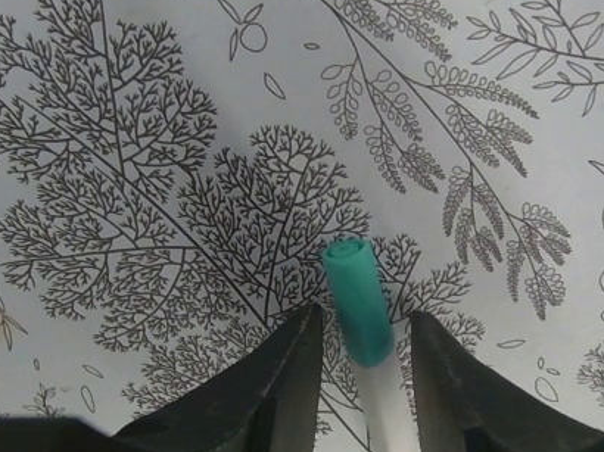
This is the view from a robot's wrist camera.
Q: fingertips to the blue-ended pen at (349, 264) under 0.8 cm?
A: no
